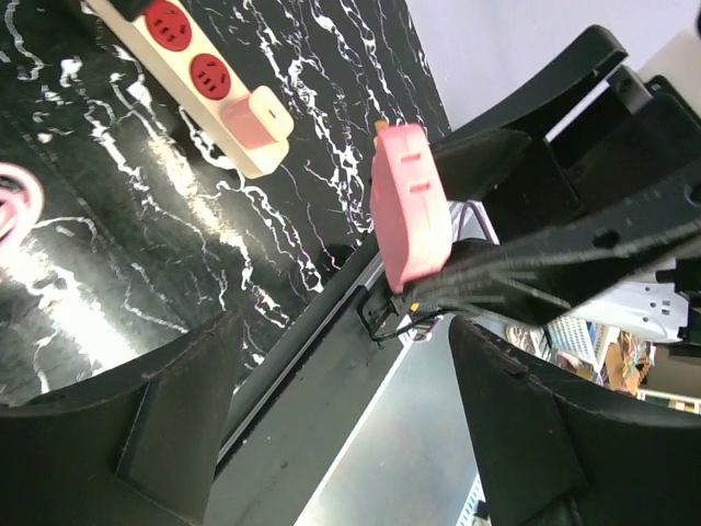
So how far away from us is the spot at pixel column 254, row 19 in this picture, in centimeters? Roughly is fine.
41 cm
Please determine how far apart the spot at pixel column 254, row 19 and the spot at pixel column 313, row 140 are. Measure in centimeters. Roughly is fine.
13 cm
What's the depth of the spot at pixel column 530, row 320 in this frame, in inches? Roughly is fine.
8 in
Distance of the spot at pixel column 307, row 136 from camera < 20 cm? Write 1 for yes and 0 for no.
0
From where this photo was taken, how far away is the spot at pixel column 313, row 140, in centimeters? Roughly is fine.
47 cm
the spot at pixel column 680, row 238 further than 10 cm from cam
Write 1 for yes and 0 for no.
1
